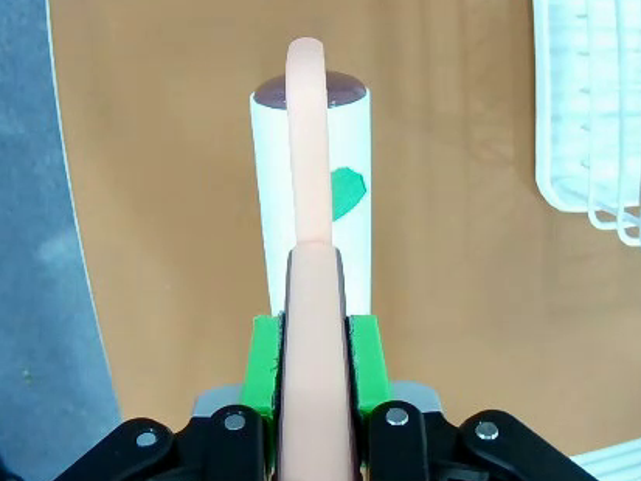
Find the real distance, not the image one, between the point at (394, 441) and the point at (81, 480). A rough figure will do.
It comes to 6 centimeters.
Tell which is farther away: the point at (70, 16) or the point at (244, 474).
The point at (70, 16) is further.
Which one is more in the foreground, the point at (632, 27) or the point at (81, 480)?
Should be the point at (81, 480).
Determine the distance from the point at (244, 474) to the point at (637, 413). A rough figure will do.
53 centimeters
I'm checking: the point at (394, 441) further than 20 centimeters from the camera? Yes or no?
No
